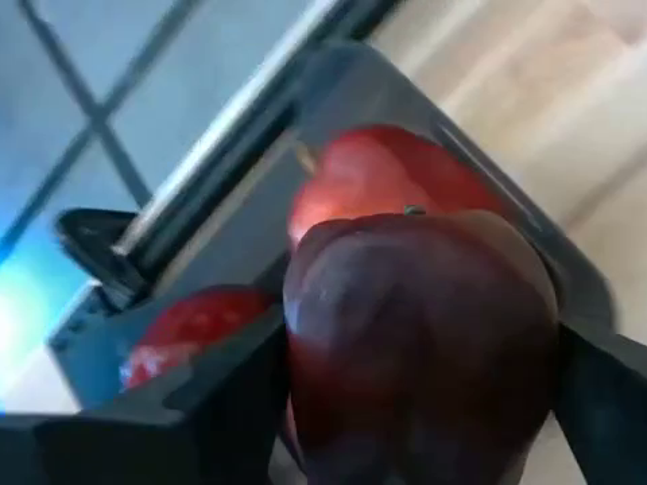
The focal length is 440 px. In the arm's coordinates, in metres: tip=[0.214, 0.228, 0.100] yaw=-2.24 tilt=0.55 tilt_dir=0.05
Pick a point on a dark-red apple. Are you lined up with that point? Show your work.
Dark-red apple: pixel (419, 342)
Spot straight below the gripper: (416, 323)
Error right in the image ≈ 0.008 m
Error up in the image ≈ -0.001 m
Image right, in the arm's axes = (cos(yaw), sin(yaw)) = (cos(-2.24), sin(-2.24)) = (-0.620, -0.784)
Image up, in the arm's axes = (-sin(yaw), cos(yaw)) = (0.784, -0.620)
Move = error right * image right + error up * image up = 0.008 * (-0.620, -0.784) + (-0.001) * (0.784, -0.620) = (-0.006, -0.006) m
Target = tip + move = (0.214, 0.228) + (-0.006, -0.006) = (0.208, 0.222) m
Distance to move = sqrt((-0.006)^2 + (-0.006)^2) = 0.008 m
Lined up (within 0.02 m)? 0.008 < 0.02, so yes
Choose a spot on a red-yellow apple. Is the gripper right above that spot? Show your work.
Red-yellow apple: pixel (379, 167)
Spot straight below the gripper: (416, 323)
Error right in the image ≈ -0.025 m
Error up in the image ≈ 0.049 m
Image right, in the arm's axes = (cos(yaw), sin(yaw)) = (cos(-2.24), sin(-2.24)) = (-0.620, -0.784)
Image up, in the arm's axes = (-sin(yaw), cos(yaw)) = (0.784, -0.620)
Move = error right * image right + error up * image up = -0.025 * (-0.620, -0.784) + 0.049 * (0.784, -0.620) = (0.054, -0.011) m
Target = tip + move = (0.214, 0.228) + (0.054, -0.011) = (0.268, 0.217) m
Distance to move = sqrt(0.054^2 + (-0.011)^2) = 0.055 m
Lined up (within 0.02 m)? 0.055 >= 0.02, so no
